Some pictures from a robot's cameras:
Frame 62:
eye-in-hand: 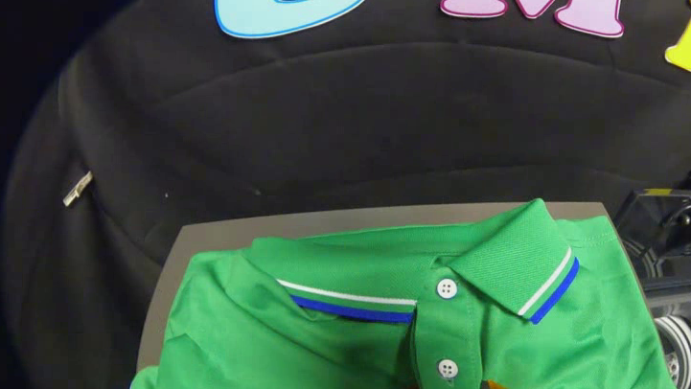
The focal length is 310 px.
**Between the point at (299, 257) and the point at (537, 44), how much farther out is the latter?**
28.7 centimeters

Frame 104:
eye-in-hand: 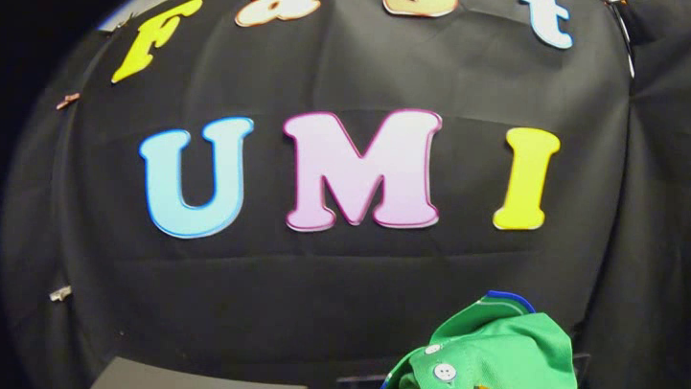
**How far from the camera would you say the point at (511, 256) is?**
71.9 centimeters

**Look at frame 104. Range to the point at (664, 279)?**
47.2 centimeters

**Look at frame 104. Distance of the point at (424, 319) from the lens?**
74.9 centimeters

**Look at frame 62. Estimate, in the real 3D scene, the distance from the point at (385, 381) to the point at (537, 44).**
65.0 centimeters

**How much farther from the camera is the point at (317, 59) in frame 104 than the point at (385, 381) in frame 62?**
57.1 centimeters

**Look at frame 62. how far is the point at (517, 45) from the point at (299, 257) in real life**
57.9 centimeters

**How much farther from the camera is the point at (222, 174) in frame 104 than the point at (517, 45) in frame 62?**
25.8 centimeters

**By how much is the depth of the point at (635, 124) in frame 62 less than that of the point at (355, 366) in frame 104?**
25.4 centimeters

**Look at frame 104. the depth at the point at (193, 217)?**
74.7 centimeters

